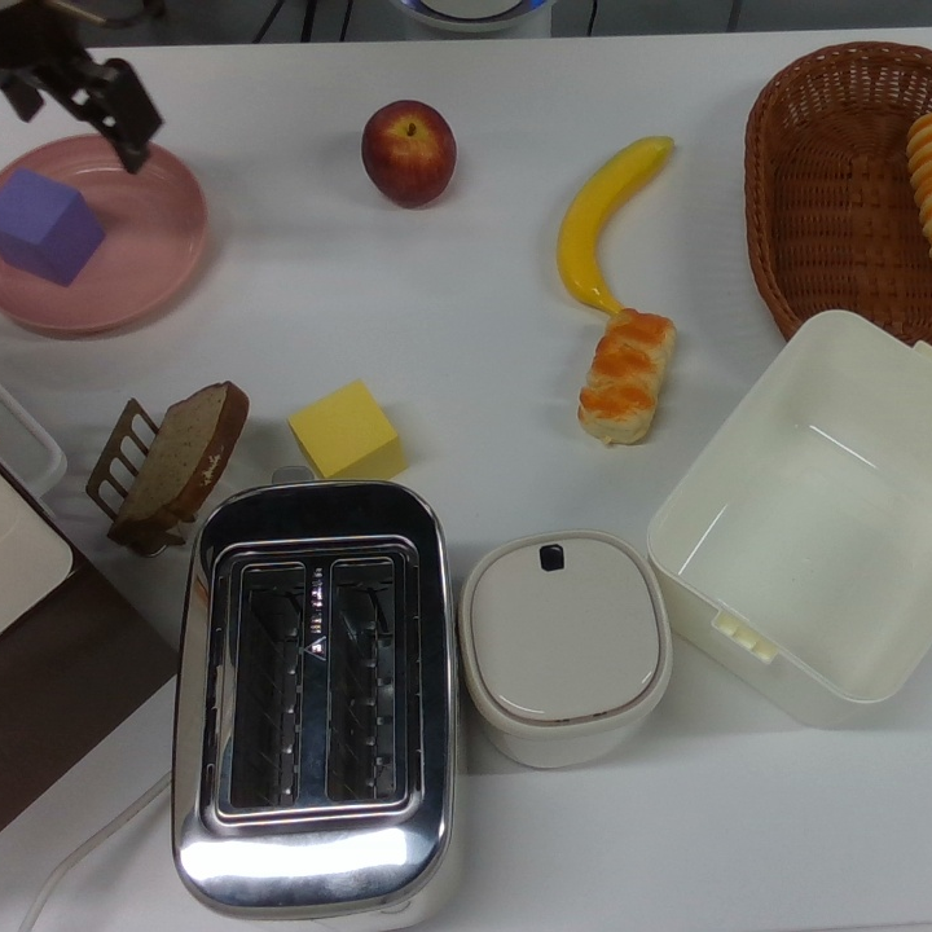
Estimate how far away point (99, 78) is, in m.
0.710
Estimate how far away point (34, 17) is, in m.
0.671
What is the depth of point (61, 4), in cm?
68.6
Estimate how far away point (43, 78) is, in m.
0.724
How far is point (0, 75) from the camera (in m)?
0.752
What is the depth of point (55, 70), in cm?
71.7
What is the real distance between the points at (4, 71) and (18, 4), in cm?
9.1
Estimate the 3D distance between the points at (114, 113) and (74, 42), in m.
0.046
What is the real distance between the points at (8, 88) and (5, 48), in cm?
12.1
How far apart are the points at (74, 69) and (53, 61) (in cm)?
1.2
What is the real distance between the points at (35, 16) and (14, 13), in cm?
1.2
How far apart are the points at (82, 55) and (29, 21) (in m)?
0.050
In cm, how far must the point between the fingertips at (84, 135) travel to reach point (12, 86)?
5.4
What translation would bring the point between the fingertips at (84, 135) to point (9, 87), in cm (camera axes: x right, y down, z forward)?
-4.0, -2.5, -2.6
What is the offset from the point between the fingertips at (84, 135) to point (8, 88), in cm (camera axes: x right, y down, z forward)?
-4.1, -2.4, -2.8
